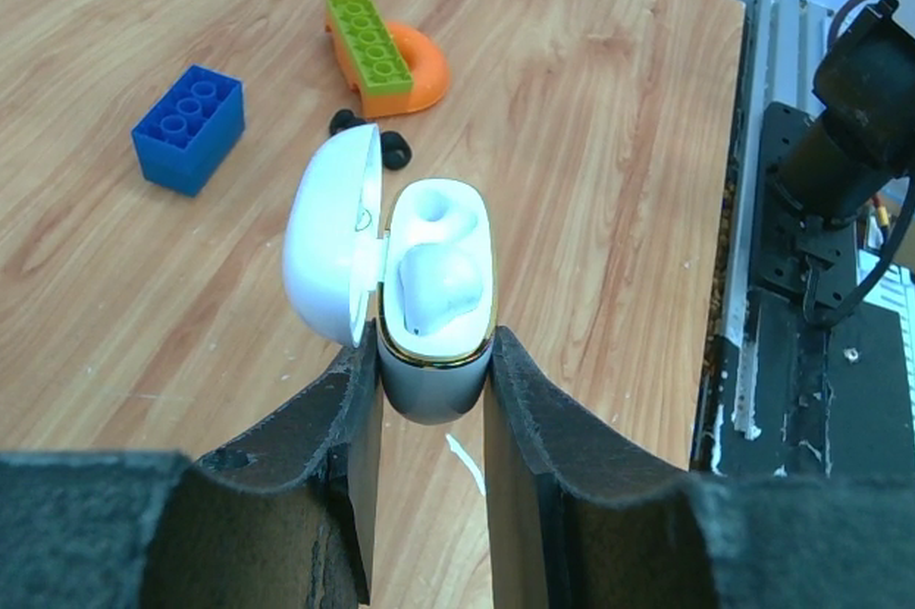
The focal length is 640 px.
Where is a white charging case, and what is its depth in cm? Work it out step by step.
Location: (420, 260)
Edges: (304, 173), (491, 353)
Apparent span = sqrt((491 - 304)^2 + (353 - 173)^2) = 260 px
Actual span: about 4.8 cm
Distance = focal length * actual span / apparent span = 640 * 4.8 / 260 = 11.8 cm
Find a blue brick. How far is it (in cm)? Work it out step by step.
Location: (187, 132)
Edges: (150, 181), (228, 77)
Apparent span = sqrt((228 - 150)^2 + (181 - 77)^2) = 130 px
Actual span: about 7.6 cm
Distance = focal length * actual span / apparent span = 640 * 7.6 / 130 = 37.4 cm
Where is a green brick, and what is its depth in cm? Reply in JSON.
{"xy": [382, 66], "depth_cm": 42.1}
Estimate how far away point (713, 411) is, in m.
0.355
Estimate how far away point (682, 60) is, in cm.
54.7
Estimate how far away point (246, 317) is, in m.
0.332
